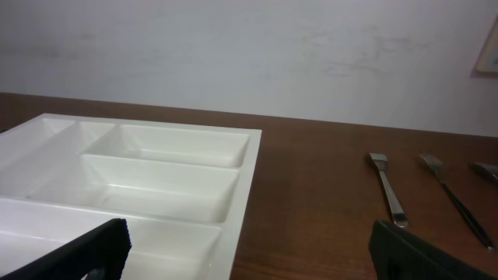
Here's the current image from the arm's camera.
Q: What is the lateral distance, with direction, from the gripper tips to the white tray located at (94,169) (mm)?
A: left 234
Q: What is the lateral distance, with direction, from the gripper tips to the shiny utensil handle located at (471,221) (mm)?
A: right 296
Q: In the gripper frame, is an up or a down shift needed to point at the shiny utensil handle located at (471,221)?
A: down
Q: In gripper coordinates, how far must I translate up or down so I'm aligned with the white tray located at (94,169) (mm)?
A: down 130
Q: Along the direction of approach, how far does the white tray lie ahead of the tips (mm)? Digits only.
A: 254
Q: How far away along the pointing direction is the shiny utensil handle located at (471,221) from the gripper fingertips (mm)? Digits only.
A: 187
